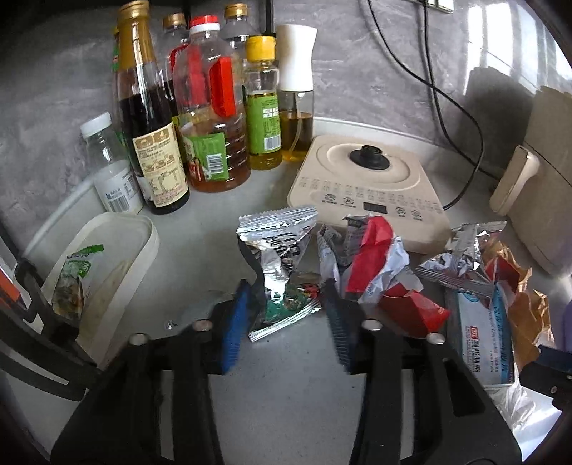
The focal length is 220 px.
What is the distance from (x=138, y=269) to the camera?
0.528 ft

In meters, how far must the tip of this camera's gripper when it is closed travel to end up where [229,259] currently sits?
0.08

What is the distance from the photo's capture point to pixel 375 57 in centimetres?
23.9

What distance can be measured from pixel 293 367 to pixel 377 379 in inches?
3.45

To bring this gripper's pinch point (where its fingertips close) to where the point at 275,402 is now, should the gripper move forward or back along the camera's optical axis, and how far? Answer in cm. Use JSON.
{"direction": "back", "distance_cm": 2.6}

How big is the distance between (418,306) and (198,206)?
240 mm

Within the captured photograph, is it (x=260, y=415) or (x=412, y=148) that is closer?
(x=260, y=415)

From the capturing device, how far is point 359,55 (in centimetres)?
24.5

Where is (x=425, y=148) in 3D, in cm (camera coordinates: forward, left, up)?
(30.3, -24.2, 14.1)

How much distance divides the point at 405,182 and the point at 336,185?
0.09m

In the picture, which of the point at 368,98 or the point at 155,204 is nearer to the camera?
the point at 155,204

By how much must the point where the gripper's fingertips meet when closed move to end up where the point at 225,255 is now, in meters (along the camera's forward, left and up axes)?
(0.061, 0.054, 0.012)

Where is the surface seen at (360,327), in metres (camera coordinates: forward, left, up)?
(0.077, -0.030, -0.038)

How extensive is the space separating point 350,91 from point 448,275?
11.94 inches

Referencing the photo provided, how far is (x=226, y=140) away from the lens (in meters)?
0.22

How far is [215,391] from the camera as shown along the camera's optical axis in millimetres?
107

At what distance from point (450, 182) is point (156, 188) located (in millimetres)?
441

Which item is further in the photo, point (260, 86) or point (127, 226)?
point (260, 86)

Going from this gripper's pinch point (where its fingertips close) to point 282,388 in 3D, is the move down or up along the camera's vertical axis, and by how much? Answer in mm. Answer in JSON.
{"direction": "down", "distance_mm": 64}

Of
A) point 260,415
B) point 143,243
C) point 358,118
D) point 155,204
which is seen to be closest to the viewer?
point 260,415

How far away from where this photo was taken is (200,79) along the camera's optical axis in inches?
6.94

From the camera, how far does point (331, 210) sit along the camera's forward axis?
194 mm

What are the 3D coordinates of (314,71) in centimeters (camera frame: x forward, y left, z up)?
(28.4, -4.7, 25.6)

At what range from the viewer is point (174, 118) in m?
0.23

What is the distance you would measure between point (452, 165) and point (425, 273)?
0.28m

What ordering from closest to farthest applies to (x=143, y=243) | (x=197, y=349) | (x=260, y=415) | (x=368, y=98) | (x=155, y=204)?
(x=197, y=349), (x=260, y=415), (x=143, y=243), (x=155, y=204), (x=368, y=98)

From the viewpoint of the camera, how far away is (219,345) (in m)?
0.07
